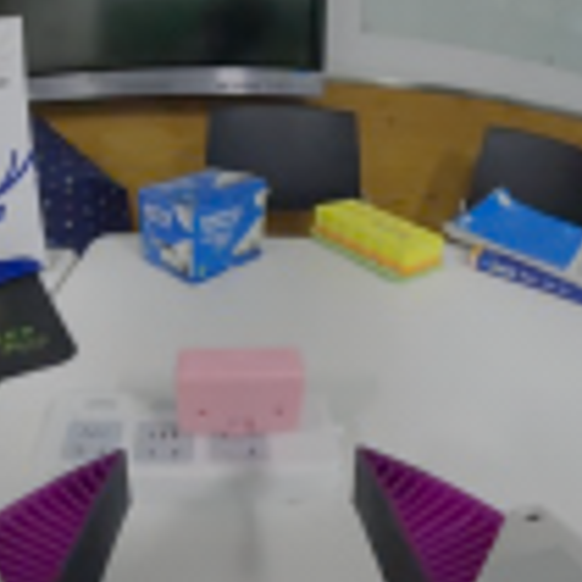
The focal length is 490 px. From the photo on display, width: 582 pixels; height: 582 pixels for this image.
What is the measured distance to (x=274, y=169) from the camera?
1.289 meters

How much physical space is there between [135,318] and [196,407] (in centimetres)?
21.1

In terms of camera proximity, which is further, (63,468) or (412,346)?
(412,346)

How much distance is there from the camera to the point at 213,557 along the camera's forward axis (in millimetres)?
229

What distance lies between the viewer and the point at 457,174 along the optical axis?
5.363 ft

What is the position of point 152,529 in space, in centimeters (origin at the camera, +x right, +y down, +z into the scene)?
(-7.4, 13.4, 24.0)

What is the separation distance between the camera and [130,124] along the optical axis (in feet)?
4.735

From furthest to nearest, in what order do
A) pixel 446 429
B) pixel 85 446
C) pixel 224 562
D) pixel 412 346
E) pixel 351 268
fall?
1. pixel 351 268
2. pixel 412 346
3. pixel 446 429
4. pixel 85 446
5. pixel 224 562

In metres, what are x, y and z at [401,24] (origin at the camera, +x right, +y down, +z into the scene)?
(0.378, -0.853, 1.377)

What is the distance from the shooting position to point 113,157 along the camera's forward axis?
4.886 feet

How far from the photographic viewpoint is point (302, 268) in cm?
55.4

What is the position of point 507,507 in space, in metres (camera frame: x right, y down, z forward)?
(0.141, 0.137, 0.265)

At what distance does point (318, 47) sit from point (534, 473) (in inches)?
51.40

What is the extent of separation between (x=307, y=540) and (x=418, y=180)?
5.083 ft

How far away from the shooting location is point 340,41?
4.591ft

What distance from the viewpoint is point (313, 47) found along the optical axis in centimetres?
129.5

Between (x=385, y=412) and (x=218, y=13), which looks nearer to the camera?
(x=385, y=412)

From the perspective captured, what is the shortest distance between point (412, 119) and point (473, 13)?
44.7 centimetres

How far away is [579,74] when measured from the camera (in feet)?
4.847

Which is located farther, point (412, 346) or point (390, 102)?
point (390, 102)

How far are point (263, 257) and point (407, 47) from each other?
1.210 meters

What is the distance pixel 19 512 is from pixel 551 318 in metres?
0.523

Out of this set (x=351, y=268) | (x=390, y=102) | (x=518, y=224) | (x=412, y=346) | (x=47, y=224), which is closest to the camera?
(x=412, y=346)
